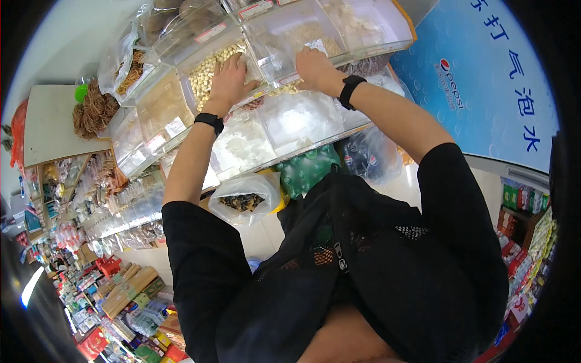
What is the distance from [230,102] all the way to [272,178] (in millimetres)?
543

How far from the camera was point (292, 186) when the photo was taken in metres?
0.918

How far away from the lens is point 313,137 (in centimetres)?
76.3

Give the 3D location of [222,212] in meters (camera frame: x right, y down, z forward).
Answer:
(-0.272, 0.161, 0.853)

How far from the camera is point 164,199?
279 millimetres

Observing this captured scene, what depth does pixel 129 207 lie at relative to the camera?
96.9 cm

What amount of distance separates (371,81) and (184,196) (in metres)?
0.698

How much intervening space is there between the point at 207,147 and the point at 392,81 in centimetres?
68.3

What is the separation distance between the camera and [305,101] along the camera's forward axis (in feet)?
2.265

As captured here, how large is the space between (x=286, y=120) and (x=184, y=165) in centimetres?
53.1

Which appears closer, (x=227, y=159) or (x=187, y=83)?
(x=187, y=83)

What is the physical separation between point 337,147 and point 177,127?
75.4 cm

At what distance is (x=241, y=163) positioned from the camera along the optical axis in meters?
0.778

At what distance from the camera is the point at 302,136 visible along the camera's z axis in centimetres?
73.0

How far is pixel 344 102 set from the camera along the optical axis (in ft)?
0.975

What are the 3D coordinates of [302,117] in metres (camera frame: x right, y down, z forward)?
(0.092, -0.245, 0.716)

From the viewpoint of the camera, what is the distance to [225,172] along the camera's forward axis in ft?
2.639

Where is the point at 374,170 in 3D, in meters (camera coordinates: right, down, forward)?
(0.432, -0.034, 0.772)

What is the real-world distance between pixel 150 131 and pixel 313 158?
70.1cm
